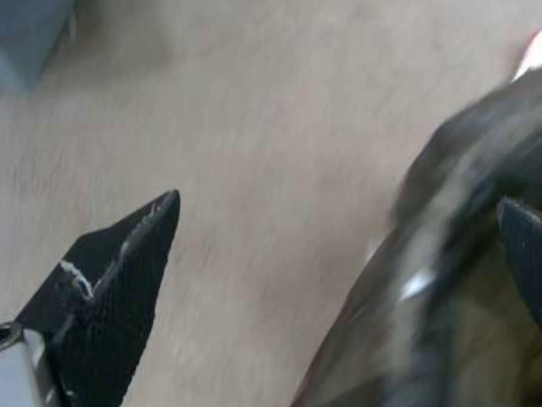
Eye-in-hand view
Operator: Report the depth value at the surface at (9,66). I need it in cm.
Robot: Its depth is about 41.2 cm.
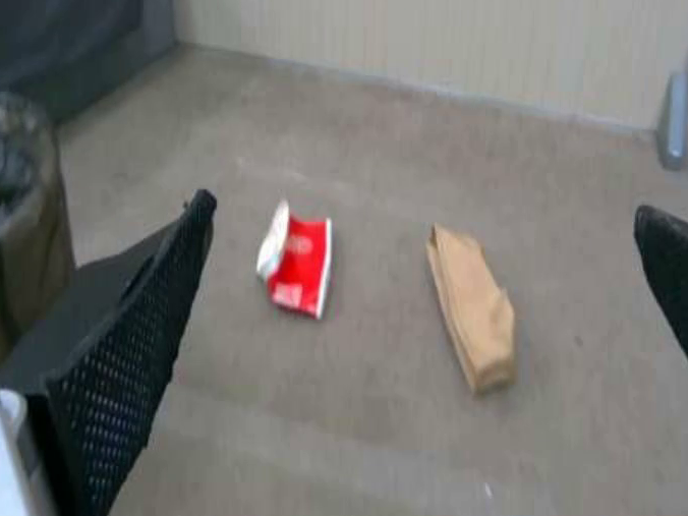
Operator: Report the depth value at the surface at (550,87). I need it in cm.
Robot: Its depth is about 111.1 cm.
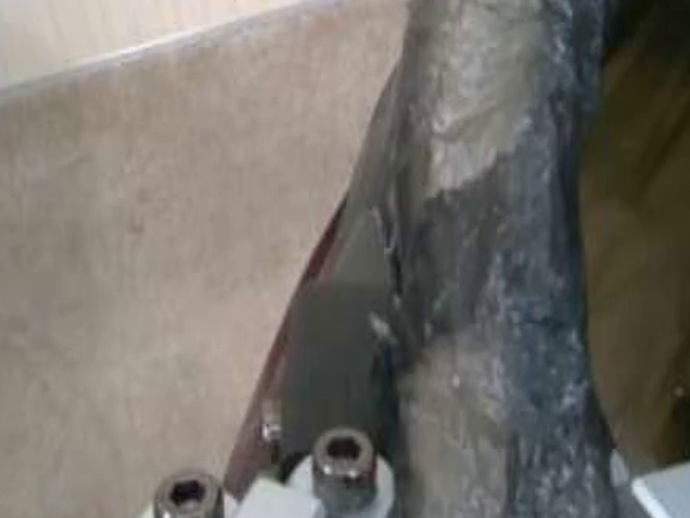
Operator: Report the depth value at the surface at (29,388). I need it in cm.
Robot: Its depth is about 63.7 cm.
